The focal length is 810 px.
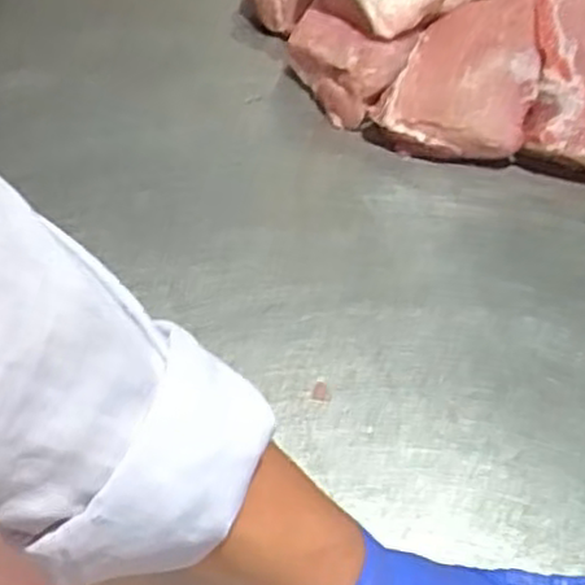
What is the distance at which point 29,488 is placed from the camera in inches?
11.72

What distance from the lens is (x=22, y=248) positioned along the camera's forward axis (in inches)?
10.58

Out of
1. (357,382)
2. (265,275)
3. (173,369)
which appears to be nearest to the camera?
(173,369)

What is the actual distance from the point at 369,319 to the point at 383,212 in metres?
0.12

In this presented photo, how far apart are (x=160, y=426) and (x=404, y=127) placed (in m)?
0.50

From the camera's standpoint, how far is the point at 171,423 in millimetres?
309

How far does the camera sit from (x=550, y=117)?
72.4cm

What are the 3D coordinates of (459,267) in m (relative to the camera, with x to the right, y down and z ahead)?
(0.134, -0.019, 0.658)

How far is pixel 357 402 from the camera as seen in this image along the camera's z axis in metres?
0.57

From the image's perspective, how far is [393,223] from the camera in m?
0.69

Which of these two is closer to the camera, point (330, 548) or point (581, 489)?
point (330, 548)

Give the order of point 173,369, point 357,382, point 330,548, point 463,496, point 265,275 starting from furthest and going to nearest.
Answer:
point 265,275 → point 357,382 → point 463,496 → point 330,548 → point 173,369

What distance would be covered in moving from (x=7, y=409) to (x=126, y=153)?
1.587ft

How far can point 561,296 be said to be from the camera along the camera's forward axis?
647 millimetres

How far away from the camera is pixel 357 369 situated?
593mm

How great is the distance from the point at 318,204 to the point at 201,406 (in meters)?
0.41

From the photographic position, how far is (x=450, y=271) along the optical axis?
65.4 cm

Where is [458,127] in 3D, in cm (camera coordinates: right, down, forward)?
(14.5, -14.4, 72.6)

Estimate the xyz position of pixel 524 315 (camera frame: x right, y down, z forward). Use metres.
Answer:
(0.177, 0.018, 0.631)

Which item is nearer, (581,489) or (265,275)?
(581,489)

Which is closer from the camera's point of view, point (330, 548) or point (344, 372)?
point (330, 548)

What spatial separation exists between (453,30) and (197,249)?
1.061ft

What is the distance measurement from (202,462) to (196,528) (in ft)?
0.09
